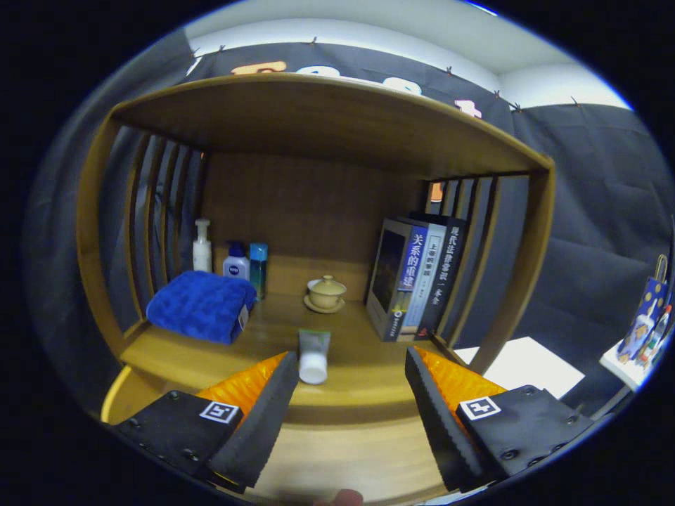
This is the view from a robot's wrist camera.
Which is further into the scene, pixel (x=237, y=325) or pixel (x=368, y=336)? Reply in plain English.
Farther: pixel (x=368, y=336)
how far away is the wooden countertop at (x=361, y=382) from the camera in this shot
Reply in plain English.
Roughly 29.2 cm.
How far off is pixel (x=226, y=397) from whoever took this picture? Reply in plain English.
It's 7.7 cm away.
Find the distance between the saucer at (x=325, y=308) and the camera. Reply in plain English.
The depth is 49.6 cm.
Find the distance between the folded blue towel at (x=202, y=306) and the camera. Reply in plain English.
Approximately 33.4 cm.
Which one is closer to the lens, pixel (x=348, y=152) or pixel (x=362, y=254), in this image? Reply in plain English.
Pretty sure it's pixel (x=348, y=152).
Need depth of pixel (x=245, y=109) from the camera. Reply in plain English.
I'd estimate 21.4 cm.
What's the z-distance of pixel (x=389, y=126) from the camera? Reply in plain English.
I'd estimate 24.0 cm.
